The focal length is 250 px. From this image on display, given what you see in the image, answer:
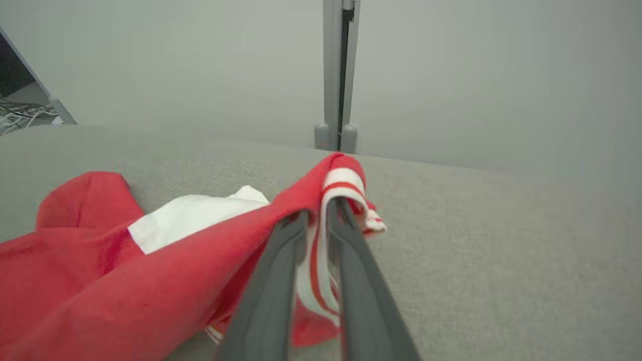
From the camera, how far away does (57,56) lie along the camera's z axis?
684mm

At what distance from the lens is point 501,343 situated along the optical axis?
0.566ft

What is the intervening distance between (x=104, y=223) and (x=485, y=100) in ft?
2.06

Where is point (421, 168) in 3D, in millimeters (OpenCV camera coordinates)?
(137, -13, 329)

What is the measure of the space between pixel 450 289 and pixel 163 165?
36.0 cm

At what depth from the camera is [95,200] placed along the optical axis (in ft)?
0.79

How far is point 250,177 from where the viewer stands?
30.6 cm

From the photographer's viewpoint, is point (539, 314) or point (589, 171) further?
point (589, 171)

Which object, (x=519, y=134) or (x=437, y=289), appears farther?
(x=519, y=134)

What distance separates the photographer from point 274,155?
346 millimetres

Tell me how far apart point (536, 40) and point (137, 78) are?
36.07 inches

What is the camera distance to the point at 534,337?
17.5 centimetres

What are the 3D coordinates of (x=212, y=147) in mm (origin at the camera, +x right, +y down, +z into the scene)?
(-159, -45, 365)

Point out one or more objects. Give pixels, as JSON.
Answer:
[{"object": "garment", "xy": [125, 281]}]

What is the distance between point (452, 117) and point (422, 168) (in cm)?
27.4

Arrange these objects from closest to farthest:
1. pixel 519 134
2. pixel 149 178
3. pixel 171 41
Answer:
pixel 149 178 → pixel 519 134 → pixel 171 41

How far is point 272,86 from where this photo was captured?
1.907ft

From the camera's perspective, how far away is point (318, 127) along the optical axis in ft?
2.00
